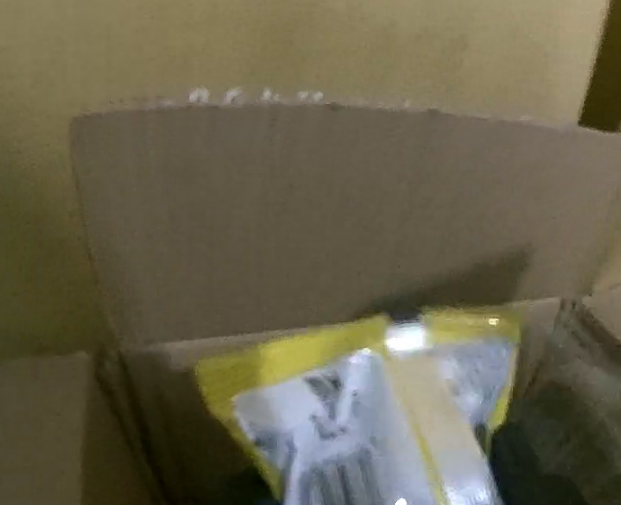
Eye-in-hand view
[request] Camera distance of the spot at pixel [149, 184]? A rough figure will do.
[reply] around 7 inches
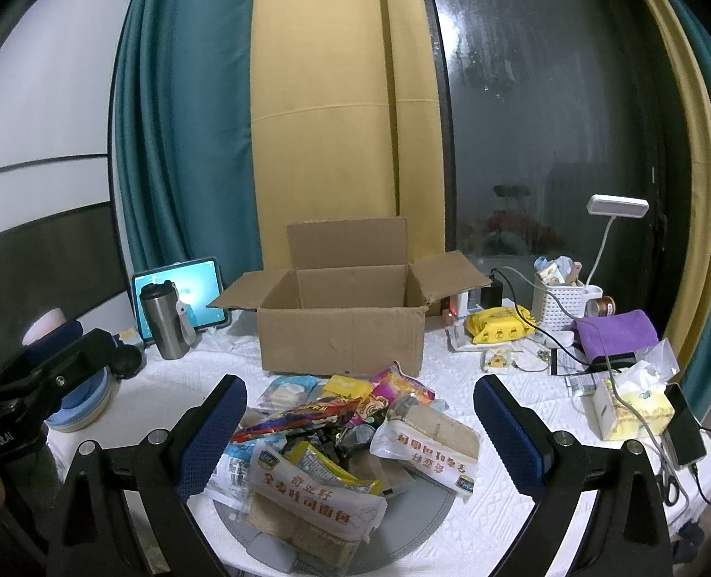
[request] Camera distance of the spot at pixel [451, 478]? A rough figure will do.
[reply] around 9 inches
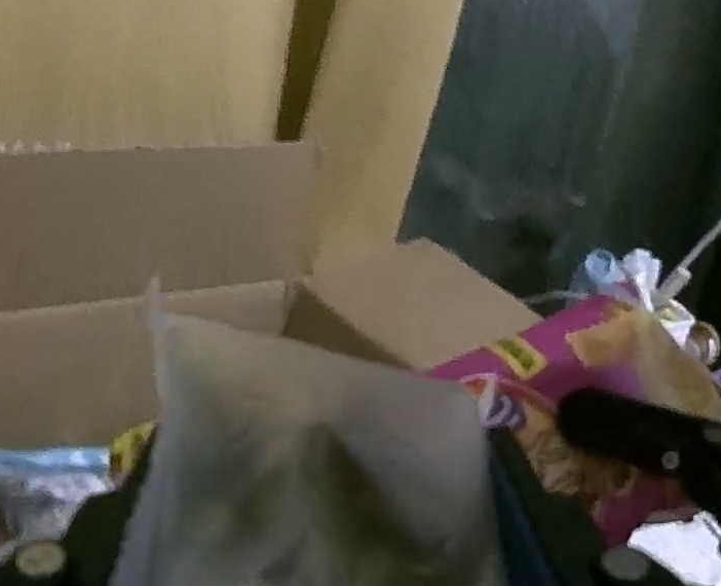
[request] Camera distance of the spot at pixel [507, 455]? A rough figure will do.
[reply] around 4 inches
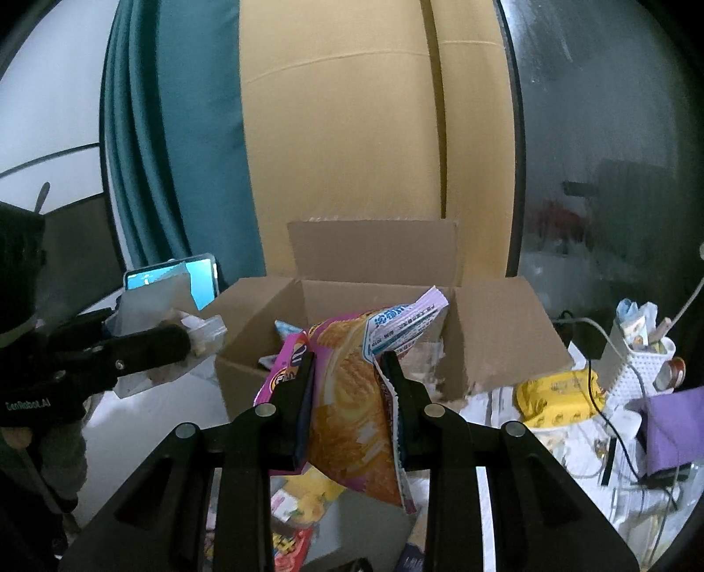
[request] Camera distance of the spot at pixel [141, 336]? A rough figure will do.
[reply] around 4 inches
